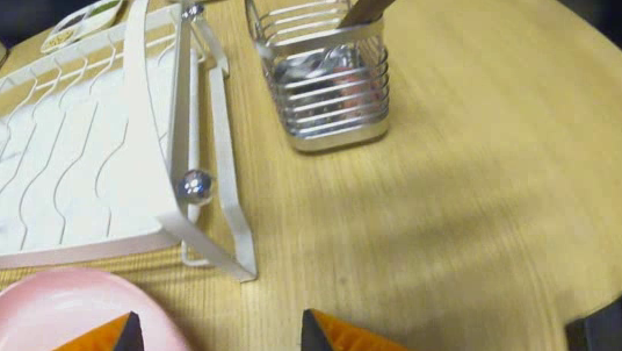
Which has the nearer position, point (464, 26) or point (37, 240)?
point (37, 240)

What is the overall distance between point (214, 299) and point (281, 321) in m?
0.04

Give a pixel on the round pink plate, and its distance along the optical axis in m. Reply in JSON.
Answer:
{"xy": [64, 326], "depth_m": 0.183}

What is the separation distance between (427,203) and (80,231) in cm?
23.6

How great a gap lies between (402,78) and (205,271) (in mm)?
212

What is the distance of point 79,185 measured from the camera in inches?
10.44

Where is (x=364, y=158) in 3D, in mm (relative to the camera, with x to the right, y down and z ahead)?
(35, -12, 244)

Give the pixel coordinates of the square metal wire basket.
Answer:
[325, 81]

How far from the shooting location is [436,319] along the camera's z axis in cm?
17.3

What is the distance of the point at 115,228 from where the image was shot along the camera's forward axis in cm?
23.6

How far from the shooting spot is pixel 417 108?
0.26 m

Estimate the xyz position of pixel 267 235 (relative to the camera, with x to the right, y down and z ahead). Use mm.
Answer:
(-25, 41, 223)

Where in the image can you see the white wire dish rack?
(52, 163)

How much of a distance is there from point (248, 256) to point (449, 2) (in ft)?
1.08

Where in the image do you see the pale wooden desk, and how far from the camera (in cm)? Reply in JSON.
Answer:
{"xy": [505, 176], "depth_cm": 21.3}

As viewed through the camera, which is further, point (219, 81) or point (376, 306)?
point (219, 81)

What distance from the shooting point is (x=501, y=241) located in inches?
7.50

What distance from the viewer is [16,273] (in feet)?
0.72

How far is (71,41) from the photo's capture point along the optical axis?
1.485 feet

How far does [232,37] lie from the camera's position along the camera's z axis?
371 mm

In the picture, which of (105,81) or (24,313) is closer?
(24,313)
